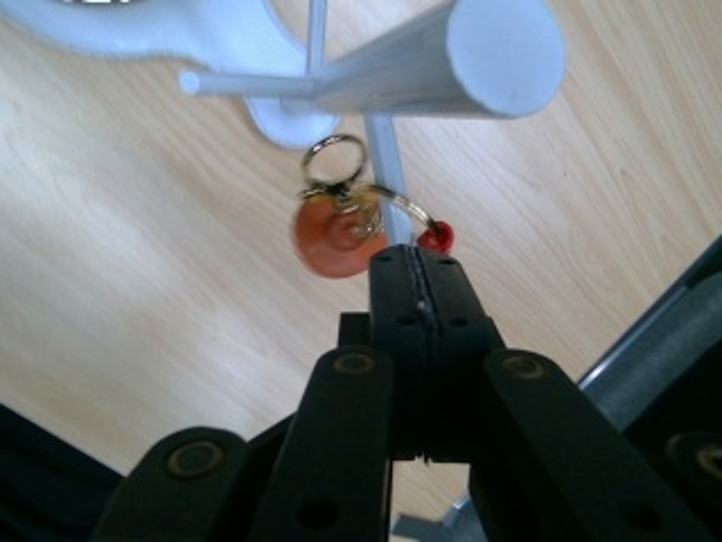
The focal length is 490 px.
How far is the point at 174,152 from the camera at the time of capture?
30.4 cm

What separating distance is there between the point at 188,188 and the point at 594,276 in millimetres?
326

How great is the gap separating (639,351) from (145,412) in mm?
1431

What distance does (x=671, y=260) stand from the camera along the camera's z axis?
424 millimetres

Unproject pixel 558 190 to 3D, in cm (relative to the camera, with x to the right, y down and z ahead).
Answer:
(15.3, -6.2, 37.7)

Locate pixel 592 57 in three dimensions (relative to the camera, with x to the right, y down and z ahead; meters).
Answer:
(0.167, -0.154, 0.349)

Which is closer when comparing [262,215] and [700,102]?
[262,215]

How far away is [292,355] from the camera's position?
36.0cm

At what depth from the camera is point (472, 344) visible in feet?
0.283

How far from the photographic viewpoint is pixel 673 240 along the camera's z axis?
0.418m

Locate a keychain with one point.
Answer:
(335, 235)

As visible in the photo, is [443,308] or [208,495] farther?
[443,308]

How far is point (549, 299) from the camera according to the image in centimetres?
40.4

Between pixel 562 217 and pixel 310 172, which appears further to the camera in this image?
pixel 562 217

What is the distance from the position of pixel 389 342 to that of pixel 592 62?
1.147 ft

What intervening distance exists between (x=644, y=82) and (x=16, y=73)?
0.417 meters

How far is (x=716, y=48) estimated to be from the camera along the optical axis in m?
0.369

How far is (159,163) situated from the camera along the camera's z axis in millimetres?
304
